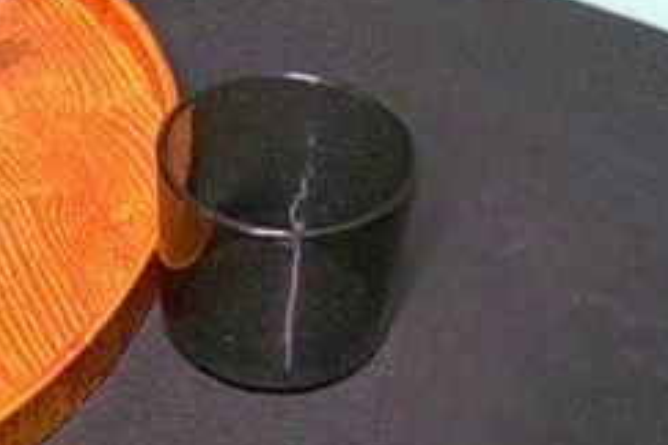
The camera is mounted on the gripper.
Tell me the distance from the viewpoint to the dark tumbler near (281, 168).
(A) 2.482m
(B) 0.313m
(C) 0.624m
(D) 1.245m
(B)
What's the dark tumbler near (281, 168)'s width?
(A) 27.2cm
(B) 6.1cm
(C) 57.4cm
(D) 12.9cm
(B)
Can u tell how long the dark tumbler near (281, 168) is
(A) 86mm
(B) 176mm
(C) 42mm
(A)
